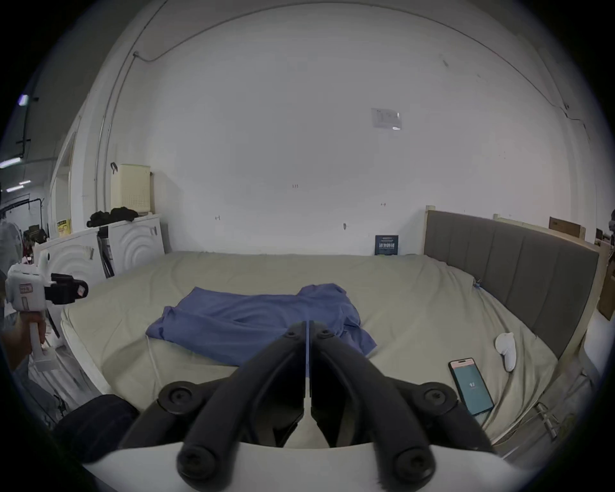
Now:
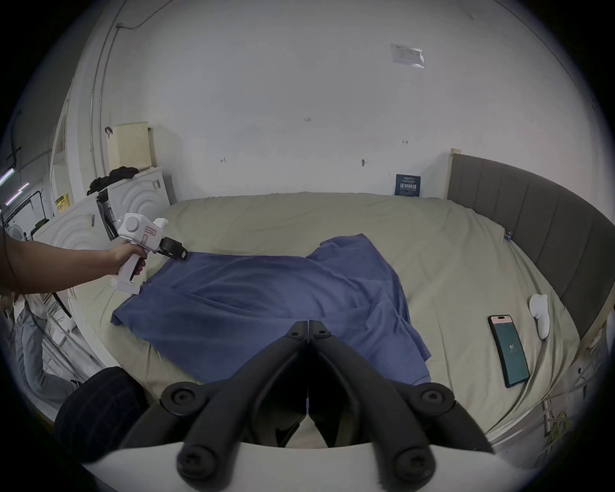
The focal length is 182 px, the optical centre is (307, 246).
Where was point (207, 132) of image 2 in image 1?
[205, 189]
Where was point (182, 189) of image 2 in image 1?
[177, 240]
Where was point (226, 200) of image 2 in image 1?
[218, 257]
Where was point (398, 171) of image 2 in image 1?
[377, 232]
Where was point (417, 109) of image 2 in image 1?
[394, 172]
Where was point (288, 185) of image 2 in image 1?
[276, 246]
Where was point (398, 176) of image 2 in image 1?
[377, 237]
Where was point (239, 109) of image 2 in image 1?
[234, 171]
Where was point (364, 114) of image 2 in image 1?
[346, 181]
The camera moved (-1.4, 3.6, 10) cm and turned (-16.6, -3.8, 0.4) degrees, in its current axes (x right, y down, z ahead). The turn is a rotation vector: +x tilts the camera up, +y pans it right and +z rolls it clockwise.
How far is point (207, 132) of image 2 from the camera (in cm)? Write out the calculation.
In image 1: (205, 189)
Lens distortion: too large to triangulate
Depth by eye ~ 106.1 cm
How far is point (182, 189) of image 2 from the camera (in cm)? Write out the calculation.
In image 1: (177, 240)
Lens distortion: too large to triangulate
Depth by eye ~ 133.6 cm
